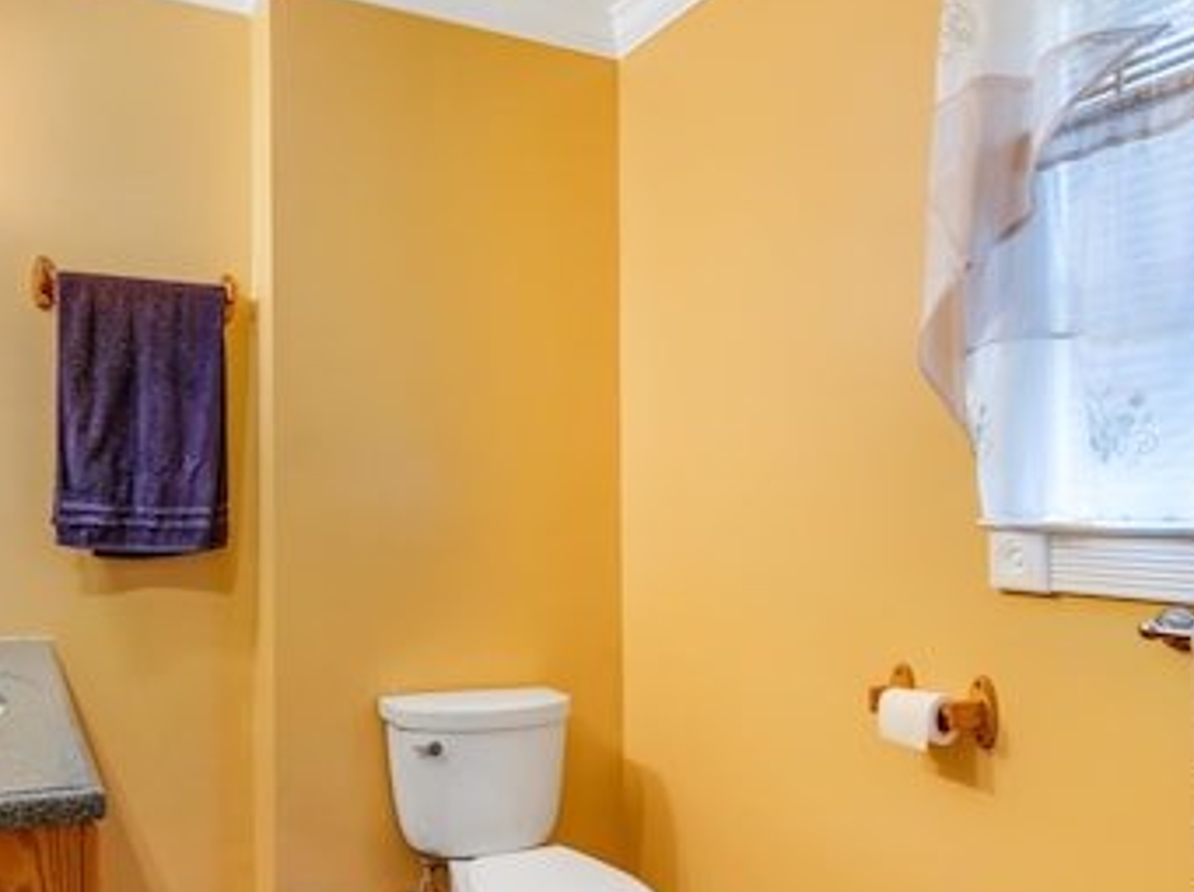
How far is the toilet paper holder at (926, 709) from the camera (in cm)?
152.3
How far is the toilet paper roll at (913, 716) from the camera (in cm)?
154.3
